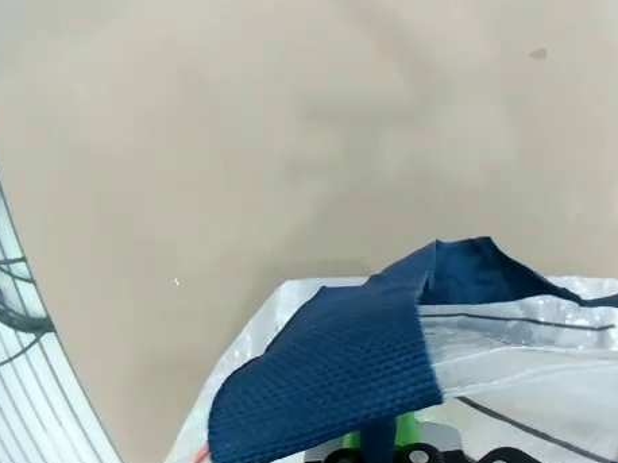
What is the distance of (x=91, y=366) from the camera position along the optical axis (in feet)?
1.123

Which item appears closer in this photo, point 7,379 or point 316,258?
point 316,258

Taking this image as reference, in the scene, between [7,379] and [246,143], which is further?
[7,379]

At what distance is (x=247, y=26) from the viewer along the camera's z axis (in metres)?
0.323

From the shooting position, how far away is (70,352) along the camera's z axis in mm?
344

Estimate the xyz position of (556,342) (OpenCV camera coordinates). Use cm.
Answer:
(16.0, 7.0, 28.2)

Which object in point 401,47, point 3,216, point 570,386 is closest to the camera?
point 570,386

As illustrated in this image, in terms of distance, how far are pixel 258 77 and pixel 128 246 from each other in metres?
0.149

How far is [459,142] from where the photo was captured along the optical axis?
0.311 m

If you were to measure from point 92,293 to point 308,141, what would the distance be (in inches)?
7.62

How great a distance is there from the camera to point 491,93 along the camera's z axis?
0.307m

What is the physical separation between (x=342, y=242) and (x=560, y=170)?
0.159 metres

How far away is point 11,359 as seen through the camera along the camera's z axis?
50.2 cm

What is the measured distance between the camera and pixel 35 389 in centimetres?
50.3

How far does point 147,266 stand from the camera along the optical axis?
13.17 inches

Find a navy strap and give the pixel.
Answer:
[329,377]

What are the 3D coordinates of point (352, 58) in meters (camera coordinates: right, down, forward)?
(0.029, -0.117, 0.316)

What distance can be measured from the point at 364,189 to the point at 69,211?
219mm
